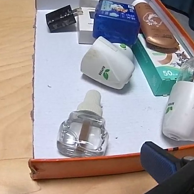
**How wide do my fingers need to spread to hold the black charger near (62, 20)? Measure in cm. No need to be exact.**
5 cm.

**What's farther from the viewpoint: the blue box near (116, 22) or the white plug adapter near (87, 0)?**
The white plug adapter.

